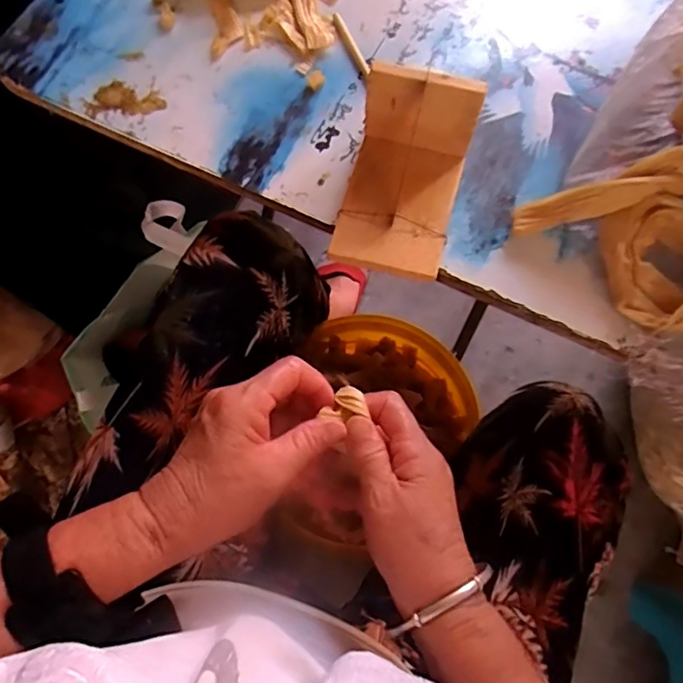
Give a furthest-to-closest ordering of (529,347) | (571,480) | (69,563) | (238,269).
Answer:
(529,347) → (571,480) → (238,269) → (69,563)

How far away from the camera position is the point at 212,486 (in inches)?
11.27

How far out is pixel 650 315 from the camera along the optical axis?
0.350m

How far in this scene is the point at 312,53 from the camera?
1.393 ft

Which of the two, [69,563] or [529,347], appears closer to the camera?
[69,563]

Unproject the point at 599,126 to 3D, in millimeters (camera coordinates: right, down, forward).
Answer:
(178, -148, 378)

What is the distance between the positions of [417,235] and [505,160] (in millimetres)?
98

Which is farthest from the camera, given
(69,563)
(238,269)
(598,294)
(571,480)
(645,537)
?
(645,537)

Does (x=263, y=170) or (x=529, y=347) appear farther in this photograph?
(x=529, y=347)

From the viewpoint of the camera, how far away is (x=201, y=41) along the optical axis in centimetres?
42.8

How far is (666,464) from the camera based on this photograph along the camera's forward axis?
714mm

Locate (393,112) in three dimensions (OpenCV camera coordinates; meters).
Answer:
(0.034, -0.152, 0.364)

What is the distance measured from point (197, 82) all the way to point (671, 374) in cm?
39.7

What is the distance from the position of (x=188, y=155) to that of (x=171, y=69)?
8.2 centimetres

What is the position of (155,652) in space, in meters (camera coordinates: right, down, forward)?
(-0.089, 0.150, 0.264)

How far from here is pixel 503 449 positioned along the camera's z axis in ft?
1.563

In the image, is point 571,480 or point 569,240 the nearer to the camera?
point 569,240

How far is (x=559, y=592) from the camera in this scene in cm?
41.0

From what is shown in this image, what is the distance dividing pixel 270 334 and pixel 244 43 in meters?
0.229

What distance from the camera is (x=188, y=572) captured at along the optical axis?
1.231 ft

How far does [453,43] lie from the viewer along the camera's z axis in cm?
43.2

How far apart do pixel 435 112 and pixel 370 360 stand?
0.326 meters

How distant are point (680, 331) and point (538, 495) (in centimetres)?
17.3
